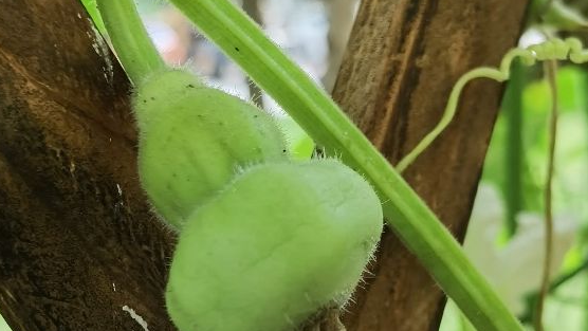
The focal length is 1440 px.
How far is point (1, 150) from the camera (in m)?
0.40
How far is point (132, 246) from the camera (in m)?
0.41
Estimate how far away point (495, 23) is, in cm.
48.4
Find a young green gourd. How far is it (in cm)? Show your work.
Pixel: (247, 218)
Edge pixels: (161, 72), (307, 320)
Apparent span = √((307 − 161)² + (320 − 72)²) = 288 px
Physical span ≈ 7.0 cm
Distance from the camera = focal length × physical span / apparent span = 1440 × 7.0 / 288 = 35.0 cm
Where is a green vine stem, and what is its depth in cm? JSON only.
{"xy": [419, 233], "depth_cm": 42.2}
